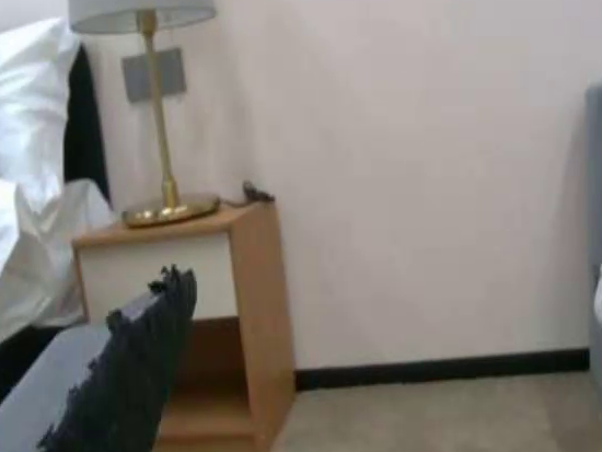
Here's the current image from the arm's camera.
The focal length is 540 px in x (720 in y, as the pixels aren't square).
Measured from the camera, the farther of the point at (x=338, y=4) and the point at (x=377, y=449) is the point at (x=338, y=4).
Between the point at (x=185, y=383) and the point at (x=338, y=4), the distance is 2.9 ft.
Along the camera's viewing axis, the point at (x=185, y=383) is 5.0 ft out.
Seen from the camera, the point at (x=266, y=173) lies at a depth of 5.0 ft.
